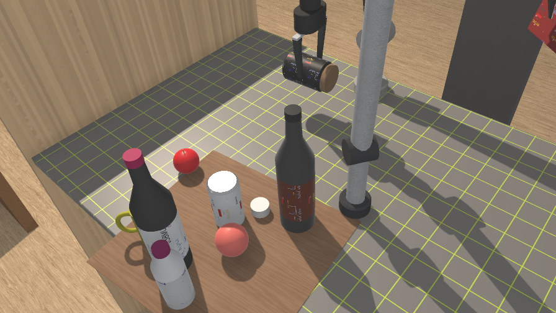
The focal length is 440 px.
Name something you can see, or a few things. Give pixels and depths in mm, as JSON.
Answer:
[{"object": "can", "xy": [226, 198], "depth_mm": 878}, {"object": "jar", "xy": [312, 71], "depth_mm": 1090}, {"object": "bottle", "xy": [154, 208], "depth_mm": 746}, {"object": "ball", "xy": [231, 240], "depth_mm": 859}]

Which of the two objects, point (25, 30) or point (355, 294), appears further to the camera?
point (25, 30)

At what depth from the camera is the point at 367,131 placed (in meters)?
0.794

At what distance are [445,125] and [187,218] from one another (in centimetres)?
69.9

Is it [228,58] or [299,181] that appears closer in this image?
[299,181]

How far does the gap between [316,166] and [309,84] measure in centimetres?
20.6

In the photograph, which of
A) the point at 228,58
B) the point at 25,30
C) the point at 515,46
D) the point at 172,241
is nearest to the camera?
the point at 172,241

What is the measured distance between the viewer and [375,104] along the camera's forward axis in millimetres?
750

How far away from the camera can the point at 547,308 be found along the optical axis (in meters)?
0.789

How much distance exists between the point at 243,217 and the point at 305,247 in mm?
150

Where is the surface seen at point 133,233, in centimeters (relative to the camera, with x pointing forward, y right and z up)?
(96.1, -31.4, -16.8)

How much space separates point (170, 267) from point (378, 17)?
51.7 cm

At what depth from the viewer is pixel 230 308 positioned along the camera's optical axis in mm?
823

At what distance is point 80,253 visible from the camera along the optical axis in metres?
2.049

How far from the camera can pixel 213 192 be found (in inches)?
34.37

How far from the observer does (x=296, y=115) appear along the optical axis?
2.449 feet

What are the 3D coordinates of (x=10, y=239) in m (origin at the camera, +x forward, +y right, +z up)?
(2.130, -1.292, -0.400)

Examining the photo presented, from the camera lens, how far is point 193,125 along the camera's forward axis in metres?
1.218
